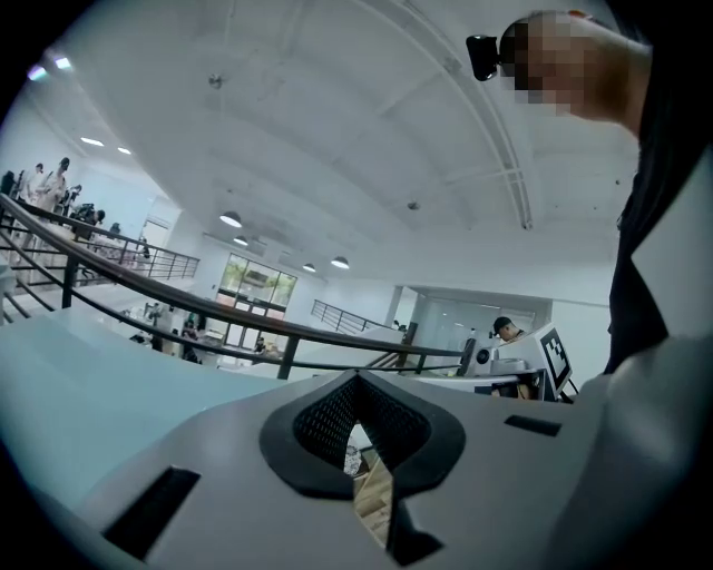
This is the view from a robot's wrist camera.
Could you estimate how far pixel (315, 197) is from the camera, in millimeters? Its depth is about 4009 mm.
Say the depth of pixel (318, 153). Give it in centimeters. Somewhere near 261.0 cm.
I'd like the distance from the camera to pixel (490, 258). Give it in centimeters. The camera is 270.9 cm from pixel (490, 258).
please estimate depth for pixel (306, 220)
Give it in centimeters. 498.8 cm from the camera.
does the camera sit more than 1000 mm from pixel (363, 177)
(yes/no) Yes
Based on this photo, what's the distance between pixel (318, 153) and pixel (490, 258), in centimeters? Approximately 382.7 cm.
